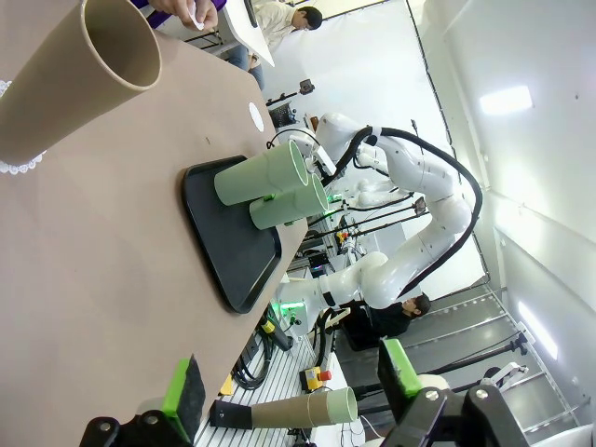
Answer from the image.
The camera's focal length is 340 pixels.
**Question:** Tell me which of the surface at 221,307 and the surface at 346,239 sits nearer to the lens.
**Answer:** the surface at 221,307

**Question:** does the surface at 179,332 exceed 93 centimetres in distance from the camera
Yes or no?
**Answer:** no

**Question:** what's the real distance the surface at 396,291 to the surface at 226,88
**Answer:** approximately 74.0 centimetres

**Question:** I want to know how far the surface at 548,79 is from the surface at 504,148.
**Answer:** approximately 110.4 centimetres

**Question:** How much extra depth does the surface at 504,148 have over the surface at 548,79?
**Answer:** approximately 103.6 centimetres

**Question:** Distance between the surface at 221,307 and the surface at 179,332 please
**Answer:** approximately 12.2 centimetres

